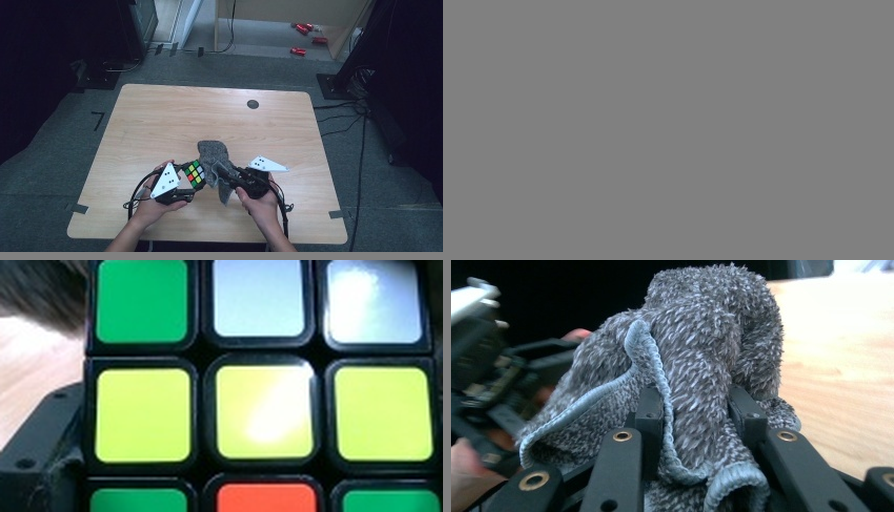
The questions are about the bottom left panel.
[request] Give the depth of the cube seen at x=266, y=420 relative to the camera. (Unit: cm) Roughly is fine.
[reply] 9 cm.
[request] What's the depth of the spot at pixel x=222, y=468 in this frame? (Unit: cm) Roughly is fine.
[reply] 8 cm.
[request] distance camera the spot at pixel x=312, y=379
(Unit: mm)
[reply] 87 mm.
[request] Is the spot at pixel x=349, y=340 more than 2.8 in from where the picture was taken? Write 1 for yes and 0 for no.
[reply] 1
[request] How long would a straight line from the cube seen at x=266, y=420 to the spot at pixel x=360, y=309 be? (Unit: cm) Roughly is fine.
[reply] 3 cm.
